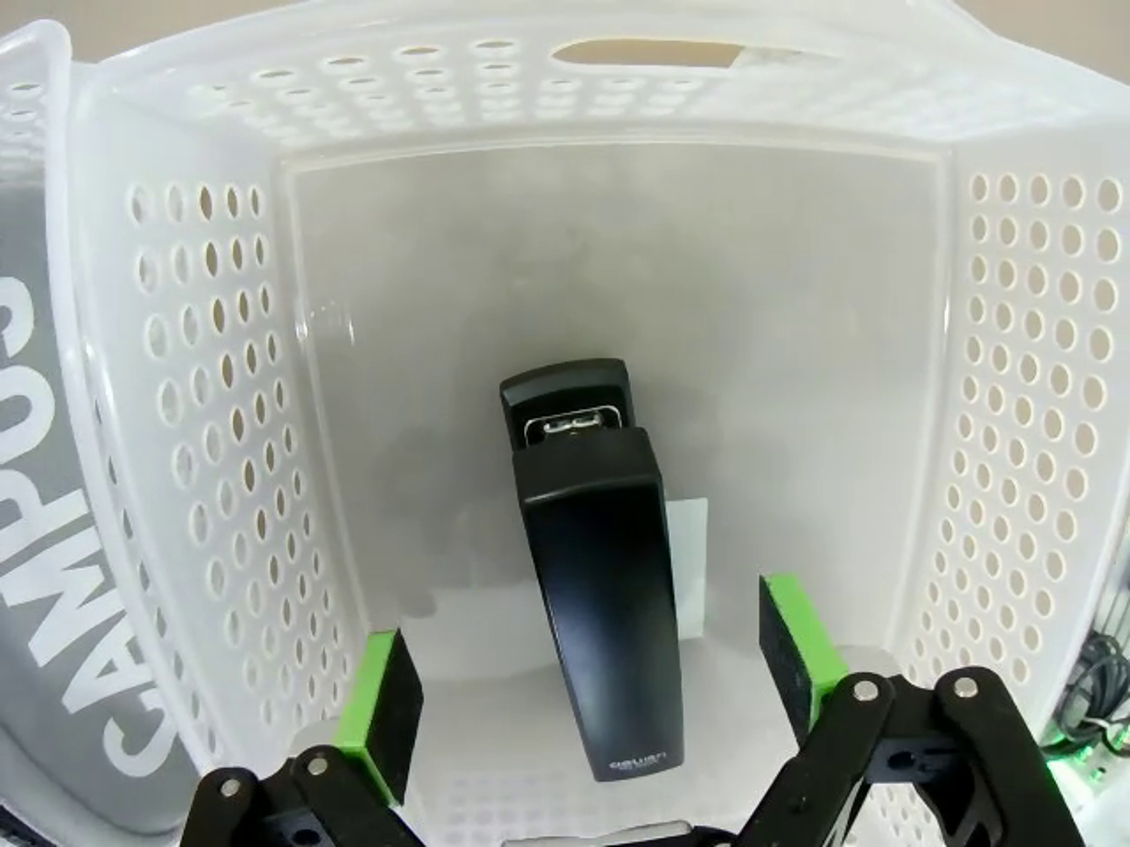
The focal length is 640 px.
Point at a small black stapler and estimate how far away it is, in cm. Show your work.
Position in the image: (592, 599)
Edges: (538, 582), (670, 556)
Size in pixels = √((670 - 538)² + (582 - 556)²) = 135 px
True size ≈ 2.9 cm
Depth = focal length × true size / size in pixels = 640 × 2.9 / 135 = 13.7 cm
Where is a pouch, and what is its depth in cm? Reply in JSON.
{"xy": [53, 530], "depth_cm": 14.2}
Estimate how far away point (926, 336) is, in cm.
17.7
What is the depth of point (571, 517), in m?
0.13
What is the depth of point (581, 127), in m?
0.15
